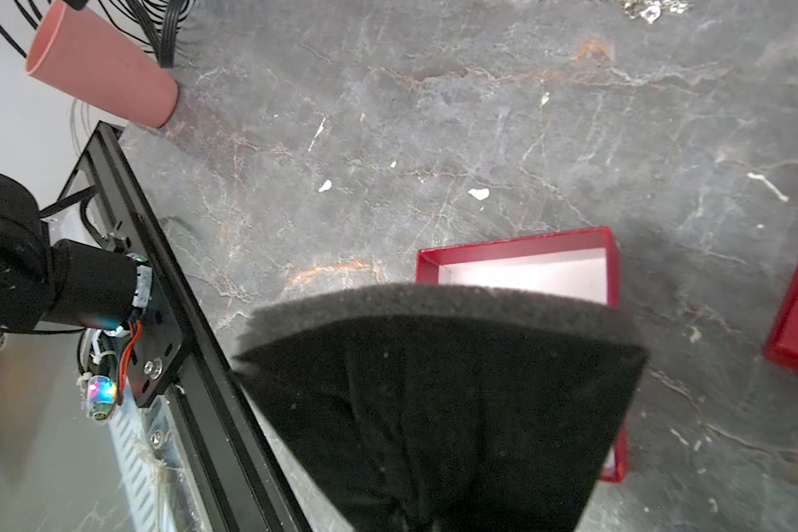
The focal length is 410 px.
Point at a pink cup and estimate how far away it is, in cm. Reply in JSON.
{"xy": [82, 57], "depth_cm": 36.1}
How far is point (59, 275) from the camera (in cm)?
30.3
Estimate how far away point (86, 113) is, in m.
0.532
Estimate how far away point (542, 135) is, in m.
0.203
